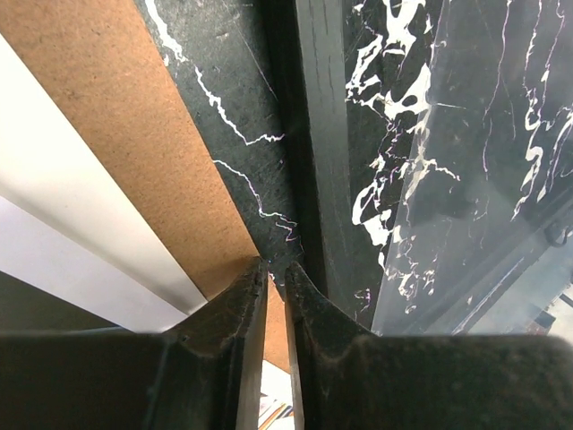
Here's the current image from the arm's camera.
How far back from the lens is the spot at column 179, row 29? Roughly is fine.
9cm

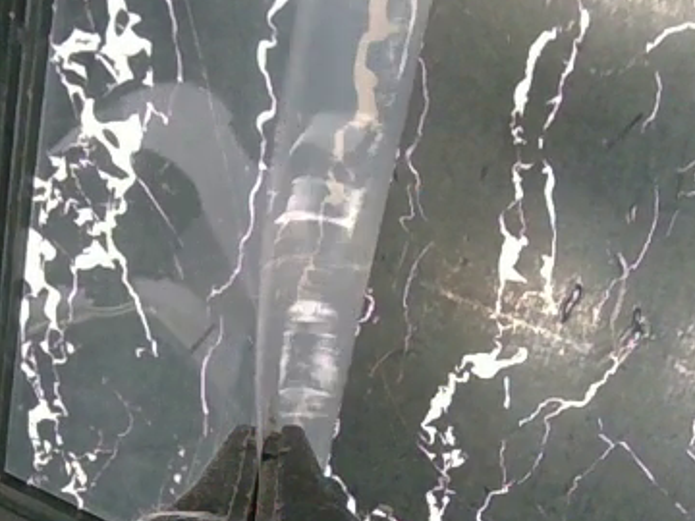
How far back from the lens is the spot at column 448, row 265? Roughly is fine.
29cm

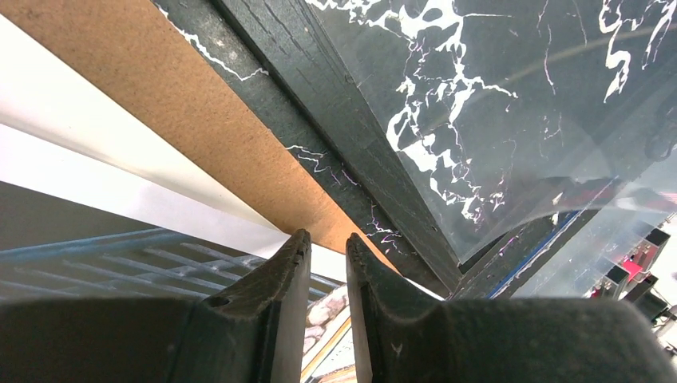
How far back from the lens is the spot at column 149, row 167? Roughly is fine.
11cm

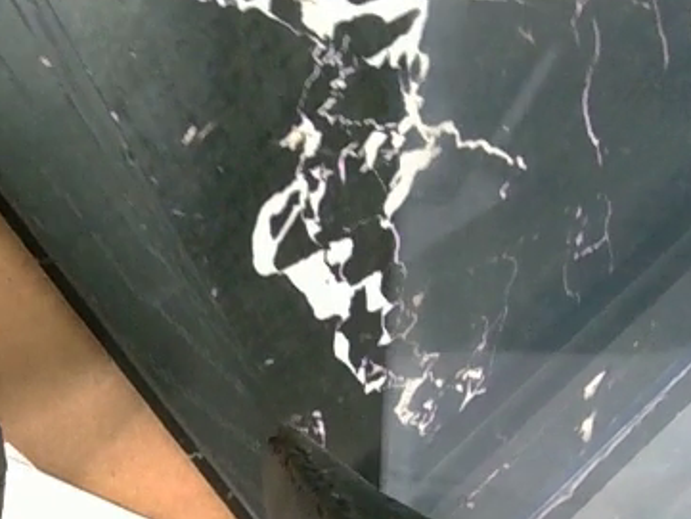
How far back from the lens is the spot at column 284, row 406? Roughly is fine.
21cm

